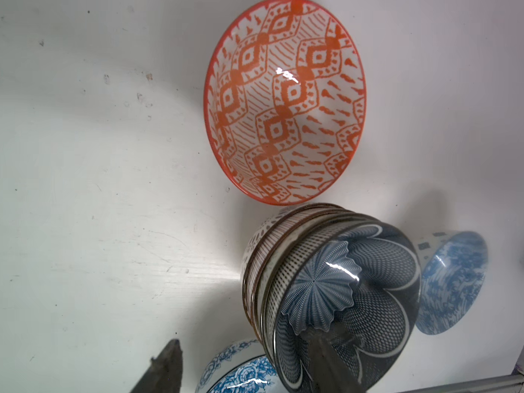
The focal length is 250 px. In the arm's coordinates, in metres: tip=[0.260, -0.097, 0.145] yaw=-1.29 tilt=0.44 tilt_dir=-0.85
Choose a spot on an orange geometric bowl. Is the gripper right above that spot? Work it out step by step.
Orange geometric bowl: at (283, 103)
Where the gripper would land: (187, 227)
Error right in the picture: about 0.083 m
Error up in the picture: about 0.094 m
Picture right, in the arm's axes = (cos(yaw), sin(yaw)) = (cos(-1.29), sin(-1.29)) = (0.277, -0.961)
Picture up, in the arm's axes = (-sin(yaw), cos(yaw)) = (0.961, 0.277)
Move = error right * picture right + error up * picture up = 0.083 * (0.277, -0.961) + 0.094 * (0.961, 0.277) = (0.113, -0.054) m
Target = tip + move = (0.260, -0.097) + (0.113, -0.054) = (0.373, -0.151) m
Distance to move = sqrt(0.113^2 + (-0.054)^2) = 0.125 m
Lined up (within 0.02 m)? 0.125 >= 0.02, so no
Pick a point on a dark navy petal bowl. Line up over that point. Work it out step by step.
Dark navy petal bowl: at (353, 297)
Where the gripper would land: (187, 227)
Error right in the picture: about 0.115 m
Error up in the picture: about -0.047 m
Picture right, in the arm's axes = (cos(yaw), sin(yaw)) = (cos(-1.29), sin(-1.29)) = (0.277, -0.961)
Picture up, in the arm's axes = (-sin(yaw), cos(yaw)) = (0.961, 0.277)
Move = error right * picture right + error up * picture up = 0.115 * (0.277, -0.961) + (-0.047) * (0.961, 0.277) = (-0.013, -0.124) m
Target = tip + move = (0.260, -0.097) + (-0.013, -0.124) = (0.247, -0.221) m
Distance to move = sqrt((-0.013)^2 + (-0.124)^2) = 0.125 m
Lined up before moving (within 0.02 m)? 0.125 >= 0.02, so no
